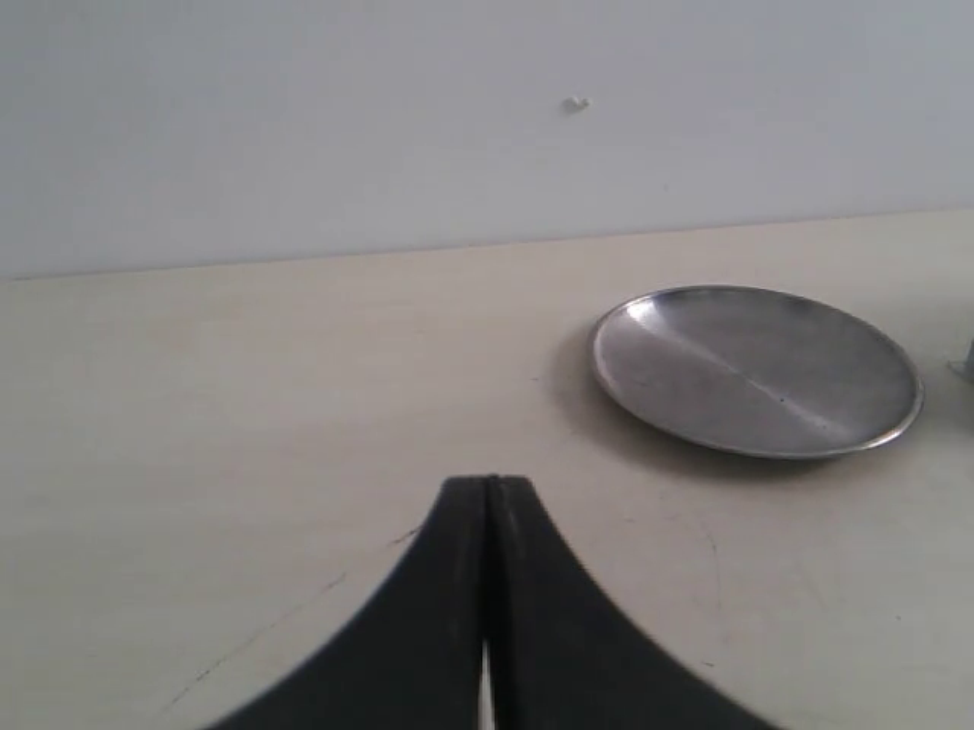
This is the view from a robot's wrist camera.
> The gripper needs to line up with the plate located at (766, 373); what side-to-side move does that take, in m? Leave out the unit. Count left as positive.
-0.185
> How far in front of the end effector tip, along its axis, is the plate located at (766, 373), in m? Leave out the unit.
0.358
